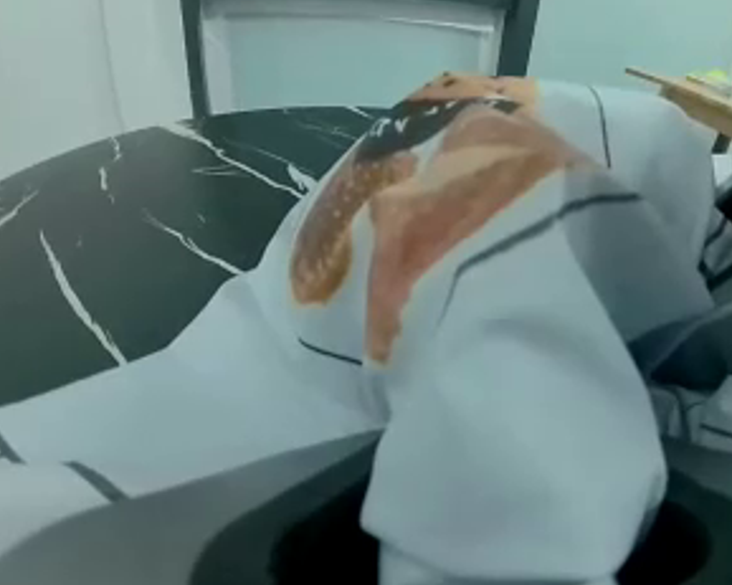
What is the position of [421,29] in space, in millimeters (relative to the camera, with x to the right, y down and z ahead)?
(121, -739, 922)

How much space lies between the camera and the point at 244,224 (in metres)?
0.239

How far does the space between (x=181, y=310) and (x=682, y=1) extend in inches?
75.48

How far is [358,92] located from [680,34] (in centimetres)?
141.7

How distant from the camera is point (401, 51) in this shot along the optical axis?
3.148 feet

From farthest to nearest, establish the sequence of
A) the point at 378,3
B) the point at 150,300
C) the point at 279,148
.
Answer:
1. the point at 378,3
2. the point at 279,148
3. the point at 150,300

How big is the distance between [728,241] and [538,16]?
1.255 meters

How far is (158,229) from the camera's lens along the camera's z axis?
9.25 inches

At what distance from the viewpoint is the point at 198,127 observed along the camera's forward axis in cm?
37.3

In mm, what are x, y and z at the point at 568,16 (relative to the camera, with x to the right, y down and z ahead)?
(625, -915, 935)

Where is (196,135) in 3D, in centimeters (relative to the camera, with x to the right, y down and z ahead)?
(-17.0, -14.4, 35.6)

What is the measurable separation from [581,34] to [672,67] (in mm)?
619

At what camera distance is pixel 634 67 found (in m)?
1.100

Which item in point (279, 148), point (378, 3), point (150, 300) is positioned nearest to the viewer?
point (150, 300)

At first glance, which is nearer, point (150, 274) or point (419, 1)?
point (150, 274)

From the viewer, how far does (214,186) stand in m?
0.277

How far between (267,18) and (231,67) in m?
0.153

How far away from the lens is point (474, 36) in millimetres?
958

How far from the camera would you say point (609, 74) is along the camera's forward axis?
1106 millimetres

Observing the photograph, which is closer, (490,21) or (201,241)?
(201,241)

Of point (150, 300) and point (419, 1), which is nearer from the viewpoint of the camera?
point (150, 300)

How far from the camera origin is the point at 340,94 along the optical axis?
1.015 metres

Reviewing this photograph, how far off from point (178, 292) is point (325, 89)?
978mm
